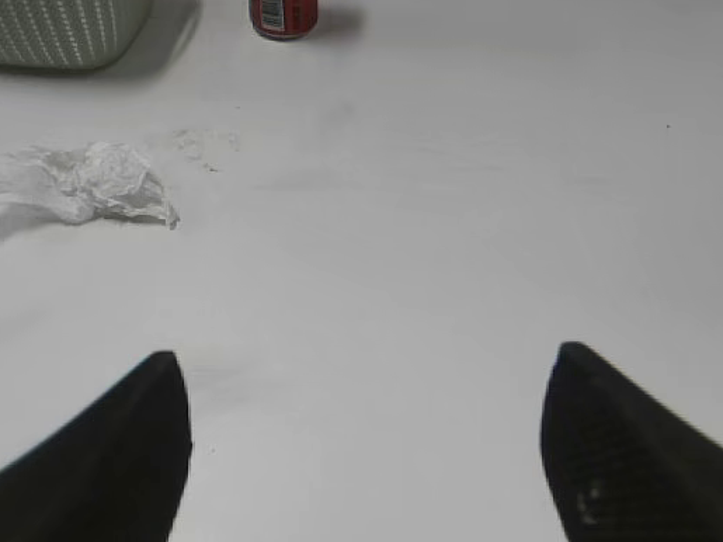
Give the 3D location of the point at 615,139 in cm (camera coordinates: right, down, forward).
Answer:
(17.5, -9.0, 47.1)

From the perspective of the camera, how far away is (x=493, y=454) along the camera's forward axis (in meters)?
0.326

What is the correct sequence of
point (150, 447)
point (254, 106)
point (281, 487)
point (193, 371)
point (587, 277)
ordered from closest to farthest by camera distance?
1. point (150, 447)
2. point (281, 487)
3. point (193, 371)
4. point (587, 277)
5. point (254, 106)

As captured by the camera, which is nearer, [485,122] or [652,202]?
[652,202]

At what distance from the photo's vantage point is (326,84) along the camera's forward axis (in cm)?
50.5

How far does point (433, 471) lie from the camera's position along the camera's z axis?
320 mm

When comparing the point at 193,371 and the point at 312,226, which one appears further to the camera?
the point at 312,226

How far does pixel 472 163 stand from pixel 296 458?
0.754 feet

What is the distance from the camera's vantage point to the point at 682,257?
405mm

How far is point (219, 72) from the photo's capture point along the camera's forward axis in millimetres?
513

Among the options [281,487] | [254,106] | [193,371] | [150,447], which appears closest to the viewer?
[150,447]

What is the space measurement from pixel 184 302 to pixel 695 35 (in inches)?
17.92

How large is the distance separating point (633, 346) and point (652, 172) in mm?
144

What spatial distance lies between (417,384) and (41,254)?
22.7cm

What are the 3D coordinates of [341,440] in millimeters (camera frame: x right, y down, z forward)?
(-9, 80, 330)

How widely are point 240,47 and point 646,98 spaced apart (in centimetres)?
30.7

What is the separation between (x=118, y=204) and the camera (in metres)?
0.412

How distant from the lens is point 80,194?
42.5 cm

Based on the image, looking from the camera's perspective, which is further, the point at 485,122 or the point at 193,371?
the point at 485,122

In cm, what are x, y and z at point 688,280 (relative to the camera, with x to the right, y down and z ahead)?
(18.8, 0.5, 39.4)

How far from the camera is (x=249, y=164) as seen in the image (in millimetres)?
451

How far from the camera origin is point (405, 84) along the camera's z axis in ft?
1.662

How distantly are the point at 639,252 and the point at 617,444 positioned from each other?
1.124 feet
